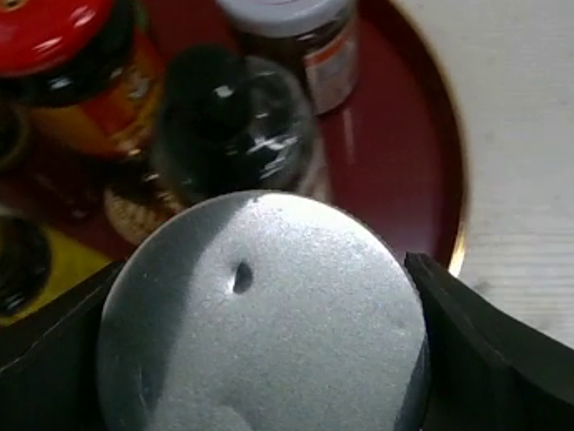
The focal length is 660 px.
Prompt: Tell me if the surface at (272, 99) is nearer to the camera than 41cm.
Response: Yes.

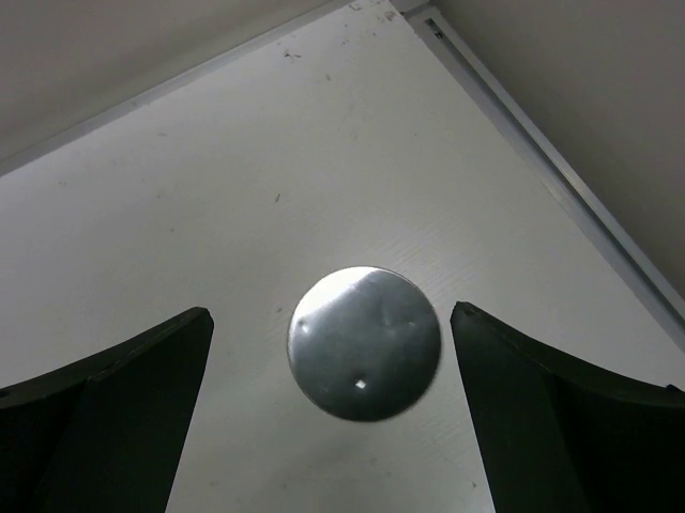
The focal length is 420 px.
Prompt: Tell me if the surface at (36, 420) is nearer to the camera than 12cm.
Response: Yes.

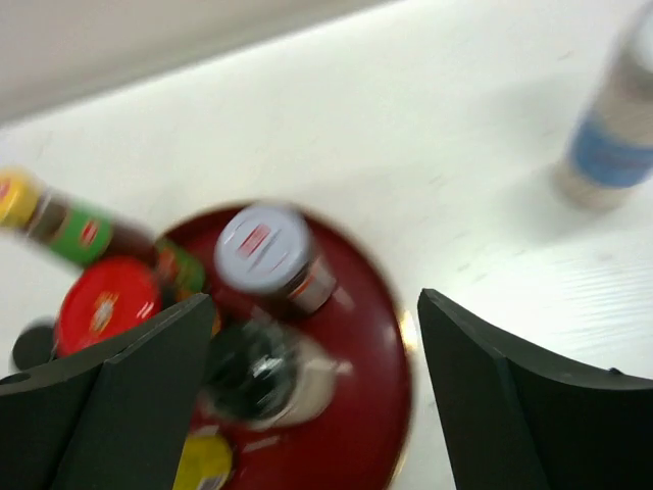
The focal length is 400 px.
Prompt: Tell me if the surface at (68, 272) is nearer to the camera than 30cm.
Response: No.

